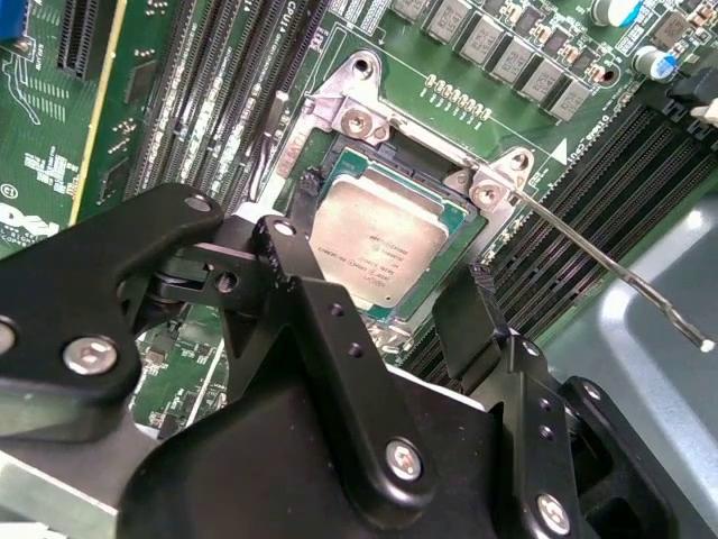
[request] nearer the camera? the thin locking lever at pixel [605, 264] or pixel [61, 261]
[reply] Pixel [61, 261] is in front.
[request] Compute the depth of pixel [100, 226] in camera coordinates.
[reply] Approximately 8.2 centimeters.
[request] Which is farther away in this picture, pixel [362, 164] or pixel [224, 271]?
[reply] The farther one is pixel [362, 164].
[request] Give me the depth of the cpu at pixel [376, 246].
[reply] Approximately 14.7 centimeters.
